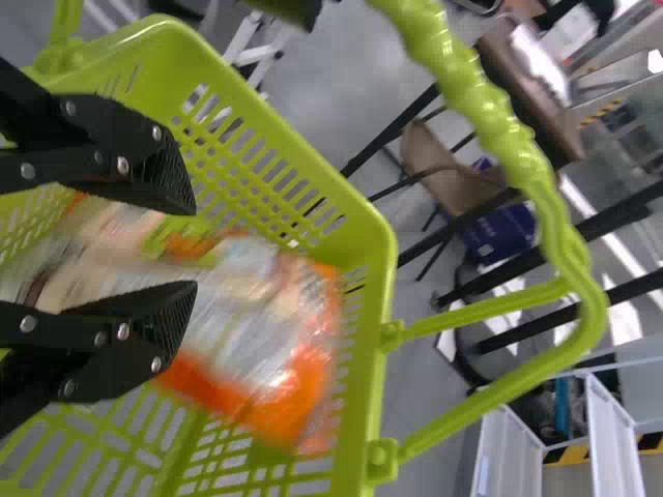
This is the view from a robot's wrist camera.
### How far is pixel (153, 307) away from the basket walls located at (311, 155)?
A. 19.4 cm
B. 12.5 cm
A

### Could you check which is nearer to the camera, pixel (506, 239) or the basket walls located at (311, 155)?
A. the basket walls located at (311, 155)
B. pixel (506, 239)
A

### Of the two, pixel (170, 187) and pixel (621, 440), which is closest to the camera?
A. pixel (621, 440)
B. pixel (170, 187)
B

### How far from the camera would you say pixel (271, 96) is?
A. 265.1 cm
B. 184.9 cm
C. 380.0 cm
D. 544.8 cm
B

### Give me the depth of pixel (410, 390).
A. 158.7 cm
B. 102.2 cm
A

### depth check: pixel (71, 358) vs pixel (153, 307), which is farther
A. pixel (153, 307)
B. pixel (71, 358)
A

